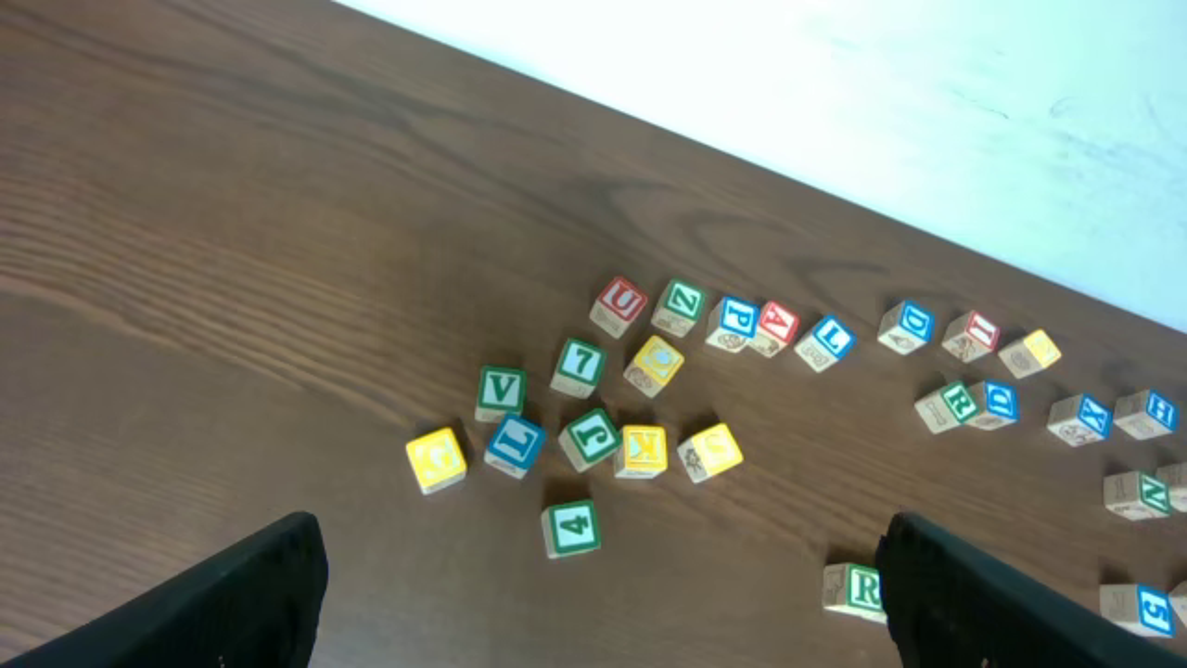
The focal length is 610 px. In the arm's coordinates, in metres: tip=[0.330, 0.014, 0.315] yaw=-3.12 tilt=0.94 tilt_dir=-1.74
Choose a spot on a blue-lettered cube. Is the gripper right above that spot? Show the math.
Blue-lettered cube: at (516, 442)
Spot straight below the gripper: (468, 607)
Gap right in the picture ≈ 0.020 m
Gap up in the picture ≈ 0.099 m
Picture right, in the arm's axes = (cos(yaw), sin(yaw)) = (cos(-3.12), sin(-3.12)) = (-1.000, -0.022)
Picture up, in the arm's axes = (-sin(yaw), cos(yaw)) = (0.022, -1.000)
Move = gap right × picture right + gap up × picture up = 0.020 × (-1.000, -0.022) + 0.099 × (0.022, -1.000) = (-0.018, -0.099) m
Target = tip + move = (0.330, 0.014) + (-0.018, -0.099) = (0.312, -0.085) m
Distance to move = √((-0.018)² + (-0.099)²) = 0.101 m
Lined up (within 0.02 m)? 0.101 ≥ 0.02, so no
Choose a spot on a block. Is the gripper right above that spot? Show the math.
Block: at (434, 451)
Spot straight below the gripper: (468, 607)
Gap right in the picture ≈ -0.031 m
Gap up in the picture ≈ 0.090 m
Picture right, in the arm's axes = (cos(yaw), sin(yaw)) = (cos(-3.12), sin(-3.12)) = (-1.000, -0.022)
Picture up, in the arm's axes = (-sin(yaw), cos(yaw)) = (0.022, -1.000)
Move = gap right × picture right + gap up × picture up = -0.031 × (-1.000, -0.022) + 0.090 × (0.022, -1.000) = (0.033, -0.089) m
Target = tip + move = (0.330, 0.014) + (0.033, -0.089) = (0.363, -0.075) m
Distance to move = √(0.033² + (-0.089)²) = 0.095 m
Lined up (within 0.02 m)? 0.095 ≥ 0.02, so no
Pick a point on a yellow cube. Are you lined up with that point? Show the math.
Yellow cube: at (640, 457)
Spot straight below the gripper: (468, 607)
Gap right in the picture ≈ 0.105 m
Gap up in the picture ≈ 0.095 m
Picture right, in the arm's axes = (cos(yaw), sin(yaw)) = (cos(-3.12), sin(-3.12)) = (-1.000, -0.022)
Picture up, in the arm's axes = (-sin(yaw), cos(yaw)) = (0.022, -1.000)
Move = gap right × picture right + gap up × picture up = 0.105 × (-1.000, -0.022) + 0.095 × (0.022, -1.000) = (-0.103, -0.097) m
Target = tip + move = (0.330, 0.014) + (-0.103, -0.097) = (0.227, -0.083) m
Distance to move = √((-0.103)² + (-0.097)²) = 0.141 m
Lined up (within 0.02 m)? 0.141 ≥ 0.02, so no
